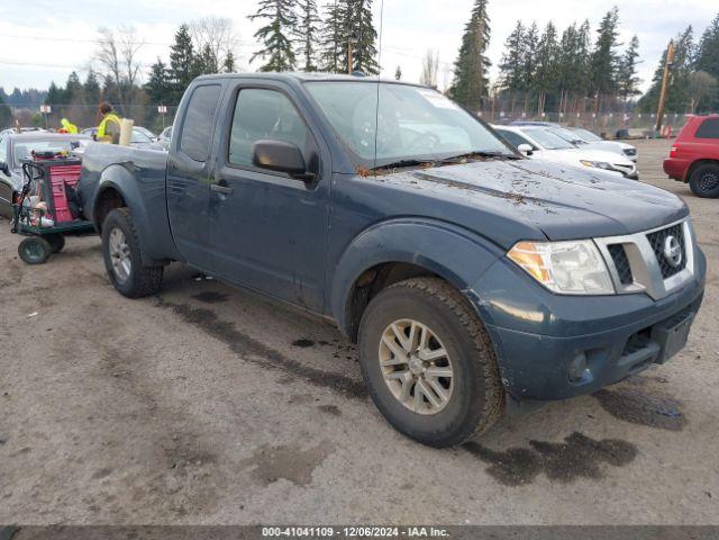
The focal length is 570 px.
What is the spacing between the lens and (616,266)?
265cm

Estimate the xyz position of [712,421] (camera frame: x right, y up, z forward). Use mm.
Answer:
(2044, -874, 3322)

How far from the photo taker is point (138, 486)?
2.73 metres

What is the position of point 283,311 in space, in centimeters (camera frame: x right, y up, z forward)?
(-68, -37, 517)

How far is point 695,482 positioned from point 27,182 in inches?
294

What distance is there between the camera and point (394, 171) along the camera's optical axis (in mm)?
3350

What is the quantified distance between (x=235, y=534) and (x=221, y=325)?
261 centimetres

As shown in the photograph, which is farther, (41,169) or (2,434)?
(41,169)

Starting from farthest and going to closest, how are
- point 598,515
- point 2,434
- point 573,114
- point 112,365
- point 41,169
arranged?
point 573,114, point 41,169, point 112,365, point 2,434, point 598,515

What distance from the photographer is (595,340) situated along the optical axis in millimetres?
2504

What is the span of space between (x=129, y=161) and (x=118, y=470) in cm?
310

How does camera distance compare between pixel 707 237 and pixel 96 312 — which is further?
pixel 707 237

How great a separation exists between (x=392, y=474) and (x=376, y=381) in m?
0.54

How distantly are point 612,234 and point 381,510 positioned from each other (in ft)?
5.37

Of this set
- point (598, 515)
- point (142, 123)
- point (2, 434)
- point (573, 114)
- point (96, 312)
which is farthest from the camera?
point (573, 114)

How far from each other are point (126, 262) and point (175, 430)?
2708mm

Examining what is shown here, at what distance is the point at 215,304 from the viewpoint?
541 cm

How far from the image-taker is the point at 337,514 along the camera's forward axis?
2543 mm

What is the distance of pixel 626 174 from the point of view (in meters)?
11.5

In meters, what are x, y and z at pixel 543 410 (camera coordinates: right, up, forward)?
(1.10, -0.84, 3.44)

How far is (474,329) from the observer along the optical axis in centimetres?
266

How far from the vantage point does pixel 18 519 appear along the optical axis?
2.51 metres

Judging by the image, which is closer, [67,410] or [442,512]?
[442,512]
